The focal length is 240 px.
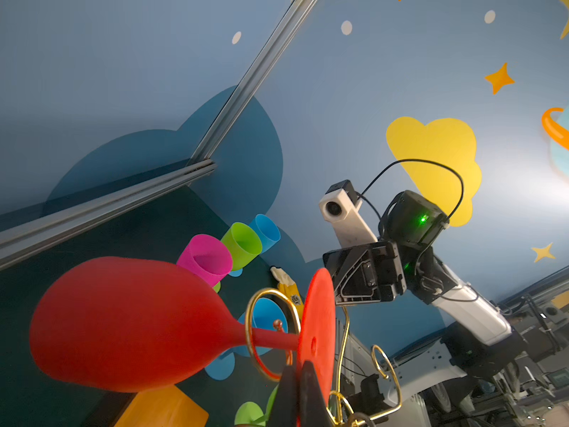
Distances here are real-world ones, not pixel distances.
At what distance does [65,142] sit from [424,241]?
494 millimetres

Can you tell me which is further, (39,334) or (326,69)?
(326,69)

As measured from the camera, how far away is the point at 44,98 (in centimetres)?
26.7

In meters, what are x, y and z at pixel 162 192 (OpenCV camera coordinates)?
(-0.275, -0.042, 0.568)

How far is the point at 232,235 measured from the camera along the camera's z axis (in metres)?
0.505

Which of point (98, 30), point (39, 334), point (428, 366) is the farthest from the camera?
point (428, 366)

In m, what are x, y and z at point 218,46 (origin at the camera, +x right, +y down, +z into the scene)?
(-0.111, -0.268, 0.442)

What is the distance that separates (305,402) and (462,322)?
48.0 centimetres

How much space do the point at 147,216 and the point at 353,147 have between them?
0.554 meters

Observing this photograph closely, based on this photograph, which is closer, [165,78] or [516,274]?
[165,78]

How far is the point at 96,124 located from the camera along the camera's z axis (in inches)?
13.78

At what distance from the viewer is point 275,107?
687 mm

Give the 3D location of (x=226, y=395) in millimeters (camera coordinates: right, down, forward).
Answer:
(-108, 324, 438)

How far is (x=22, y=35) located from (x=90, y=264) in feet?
0.683

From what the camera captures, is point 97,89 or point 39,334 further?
point 97,89

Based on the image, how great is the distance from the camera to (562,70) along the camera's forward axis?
527mm

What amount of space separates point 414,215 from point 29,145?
0.474 metres

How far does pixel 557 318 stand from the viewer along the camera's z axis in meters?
0.628

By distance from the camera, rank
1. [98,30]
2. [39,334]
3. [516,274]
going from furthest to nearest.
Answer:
[516,274] → [98,30] → [39,334]

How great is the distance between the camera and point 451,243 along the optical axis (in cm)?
71.3

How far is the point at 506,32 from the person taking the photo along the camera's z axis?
1.732 feet

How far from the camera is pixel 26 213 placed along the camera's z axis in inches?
14.33

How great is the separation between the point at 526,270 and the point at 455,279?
0.576m
